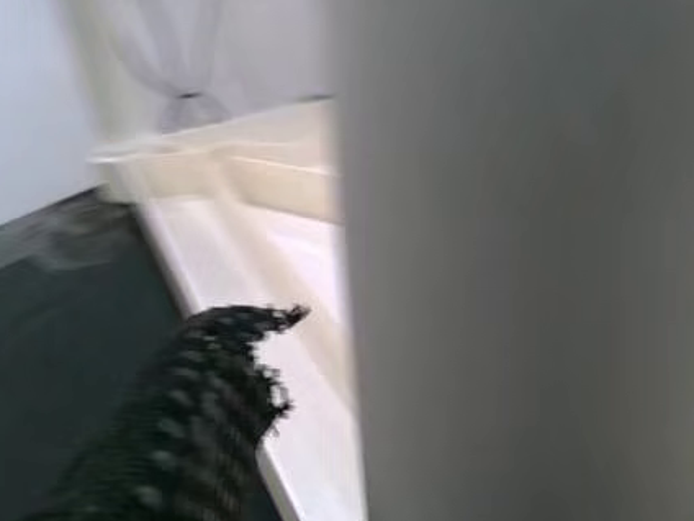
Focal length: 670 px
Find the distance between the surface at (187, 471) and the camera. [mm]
Roughly 65 millimeters

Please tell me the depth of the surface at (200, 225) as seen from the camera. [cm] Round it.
Roughly 38 centimeters

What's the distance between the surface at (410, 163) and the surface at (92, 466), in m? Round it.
Roughly 0.04 meters

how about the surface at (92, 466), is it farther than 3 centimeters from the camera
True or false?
True

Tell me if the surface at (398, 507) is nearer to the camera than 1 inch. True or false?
False

